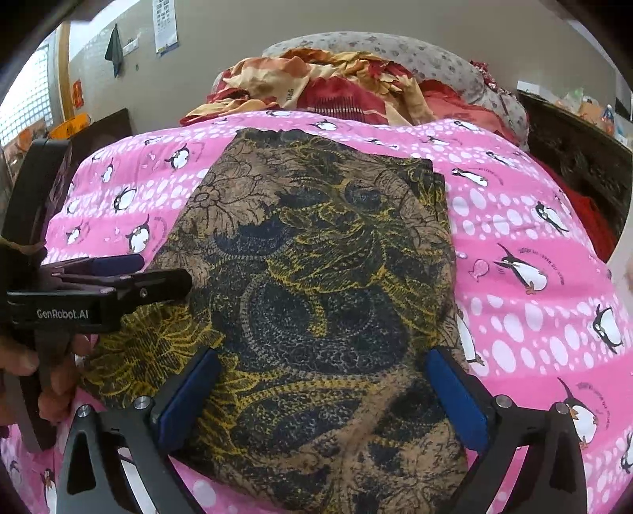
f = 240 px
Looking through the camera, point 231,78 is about 51 cm away.
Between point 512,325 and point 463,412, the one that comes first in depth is point 463,412.
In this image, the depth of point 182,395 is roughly 7 cm.
